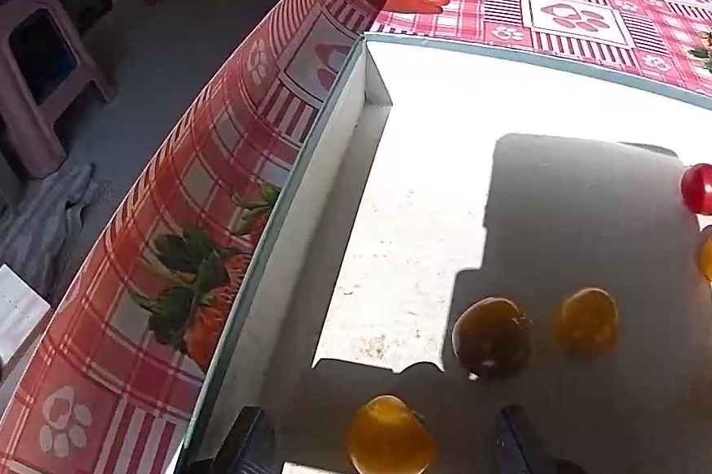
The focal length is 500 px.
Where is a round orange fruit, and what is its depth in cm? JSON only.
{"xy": [390, 438], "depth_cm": 11.6}
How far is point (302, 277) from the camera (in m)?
0.16
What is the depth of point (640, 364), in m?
0.14
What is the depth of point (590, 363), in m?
0.14
